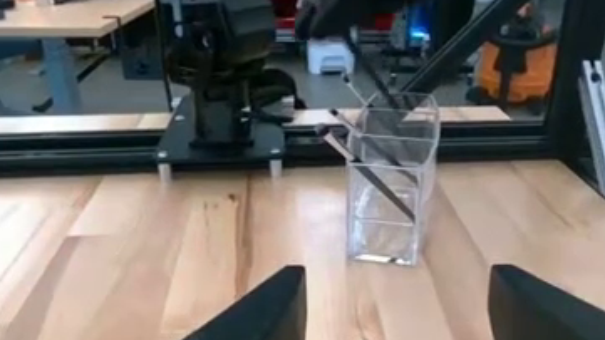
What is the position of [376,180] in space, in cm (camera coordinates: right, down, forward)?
(5.6, 0.8, 40.1)

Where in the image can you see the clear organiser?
(392, 178)

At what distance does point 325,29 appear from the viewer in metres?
0.291

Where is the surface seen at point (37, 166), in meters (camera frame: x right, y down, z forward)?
(-0.256, -0.002, 0.553)

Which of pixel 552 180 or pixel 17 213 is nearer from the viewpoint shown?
pixel 17 213

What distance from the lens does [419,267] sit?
394 millimetres

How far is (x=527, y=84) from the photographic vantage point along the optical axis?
329.0 cm

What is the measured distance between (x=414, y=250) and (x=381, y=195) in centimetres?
4.9

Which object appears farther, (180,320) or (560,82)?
(560,82)

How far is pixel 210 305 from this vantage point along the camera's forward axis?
0.360 metres

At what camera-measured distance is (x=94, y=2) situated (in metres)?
2.023

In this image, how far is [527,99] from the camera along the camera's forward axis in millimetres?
3312

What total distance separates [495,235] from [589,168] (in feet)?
0.573

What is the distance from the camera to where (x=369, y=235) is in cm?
41.6

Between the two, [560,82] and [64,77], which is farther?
[64,77]

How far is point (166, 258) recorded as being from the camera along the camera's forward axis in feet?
1.352

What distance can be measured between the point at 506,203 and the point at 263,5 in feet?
0.933

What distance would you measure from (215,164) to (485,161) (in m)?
0.283
